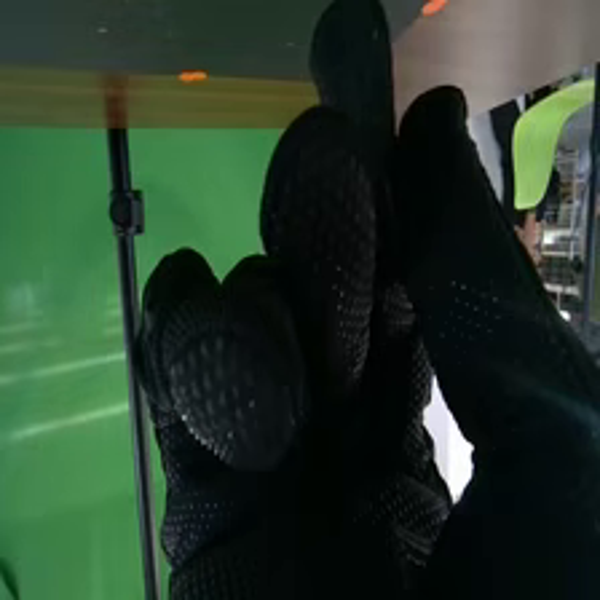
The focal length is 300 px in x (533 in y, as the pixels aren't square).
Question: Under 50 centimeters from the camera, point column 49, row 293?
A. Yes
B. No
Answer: B

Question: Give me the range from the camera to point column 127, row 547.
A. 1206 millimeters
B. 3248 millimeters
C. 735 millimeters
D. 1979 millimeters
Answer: A

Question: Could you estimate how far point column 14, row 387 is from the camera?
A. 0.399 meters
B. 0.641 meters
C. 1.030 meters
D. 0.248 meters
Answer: C

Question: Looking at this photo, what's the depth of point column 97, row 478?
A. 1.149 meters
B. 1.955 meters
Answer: A

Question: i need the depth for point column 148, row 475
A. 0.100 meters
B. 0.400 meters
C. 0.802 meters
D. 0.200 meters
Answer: B

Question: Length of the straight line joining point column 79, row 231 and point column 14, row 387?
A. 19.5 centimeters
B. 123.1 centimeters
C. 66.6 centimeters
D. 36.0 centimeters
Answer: D

